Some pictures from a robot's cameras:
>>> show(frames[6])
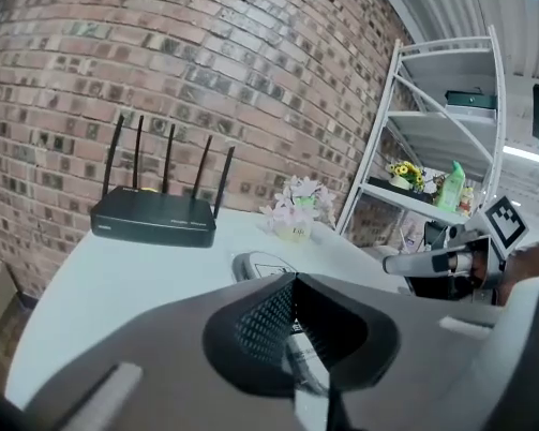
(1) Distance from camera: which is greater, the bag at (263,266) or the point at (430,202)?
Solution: point at (430,202)
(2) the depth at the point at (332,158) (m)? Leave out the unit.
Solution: 0.678
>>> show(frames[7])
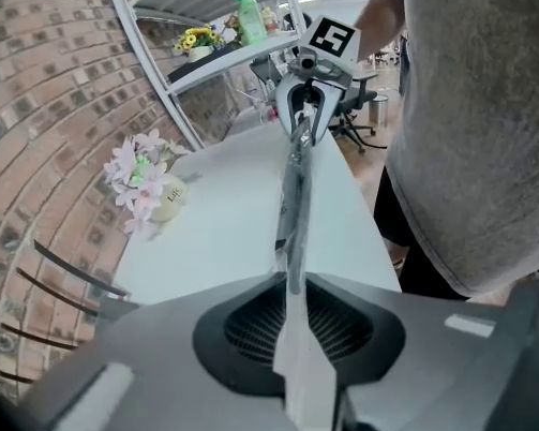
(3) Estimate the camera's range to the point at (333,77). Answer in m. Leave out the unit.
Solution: 0.177
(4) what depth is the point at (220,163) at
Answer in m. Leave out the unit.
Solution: 0.462
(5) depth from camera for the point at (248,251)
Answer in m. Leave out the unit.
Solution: 0.260
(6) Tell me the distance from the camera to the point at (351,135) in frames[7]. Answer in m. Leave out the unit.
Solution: 1.310
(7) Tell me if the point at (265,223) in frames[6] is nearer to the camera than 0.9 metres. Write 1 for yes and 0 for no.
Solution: 1
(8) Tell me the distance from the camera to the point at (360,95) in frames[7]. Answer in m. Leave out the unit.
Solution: 0.911
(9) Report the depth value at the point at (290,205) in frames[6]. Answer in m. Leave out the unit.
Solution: 0.436
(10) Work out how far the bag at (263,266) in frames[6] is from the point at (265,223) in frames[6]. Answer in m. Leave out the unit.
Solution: 0.291
